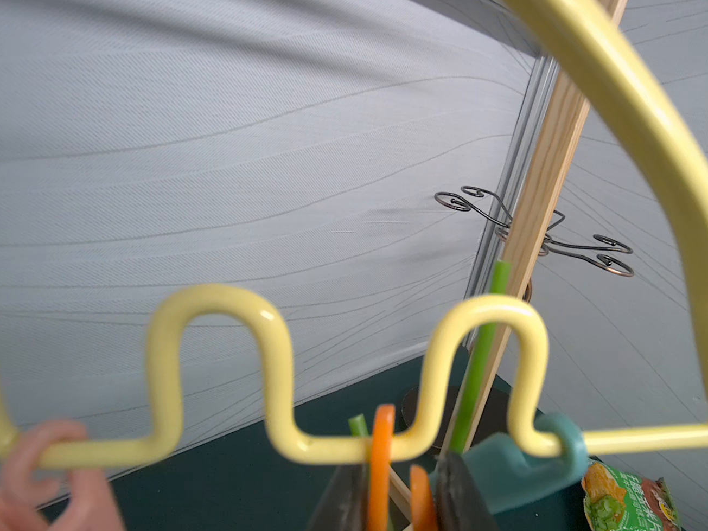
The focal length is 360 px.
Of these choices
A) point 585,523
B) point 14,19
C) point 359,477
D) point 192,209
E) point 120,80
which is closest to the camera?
point 359,477

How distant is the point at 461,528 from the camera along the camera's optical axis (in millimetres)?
67

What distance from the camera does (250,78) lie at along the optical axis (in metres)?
0.37

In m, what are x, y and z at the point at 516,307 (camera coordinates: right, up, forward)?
(0.040, -0.010, 0.084)

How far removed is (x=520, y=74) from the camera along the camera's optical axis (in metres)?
0.56

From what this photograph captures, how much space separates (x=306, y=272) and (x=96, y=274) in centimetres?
21.4

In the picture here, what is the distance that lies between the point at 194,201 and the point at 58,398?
0.22 m

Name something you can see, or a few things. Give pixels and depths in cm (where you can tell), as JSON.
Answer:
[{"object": "teal clothespin", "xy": [520, 473]}, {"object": "orange clothespin", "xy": [381, 441], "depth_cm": 8.7}]

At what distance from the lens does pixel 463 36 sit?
470 millimetres

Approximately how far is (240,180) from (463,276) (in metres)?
0.47

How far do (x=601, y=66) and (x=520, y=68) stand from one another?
0.61 metres

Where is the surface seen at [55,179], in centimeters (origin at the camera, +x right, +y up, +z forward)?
(-23.5, 6.4, 33.0)

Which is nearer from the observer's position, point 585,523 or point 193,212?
point 193,212

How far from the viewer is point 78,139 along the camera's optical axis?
326 mm

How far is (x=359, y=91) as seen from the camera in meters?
0.43

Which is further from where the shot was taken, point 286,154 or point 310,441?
point 286,154

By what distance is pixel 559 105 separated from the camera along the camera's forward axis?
0.23m

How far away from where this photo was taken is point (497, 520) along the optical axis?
1.431 ft
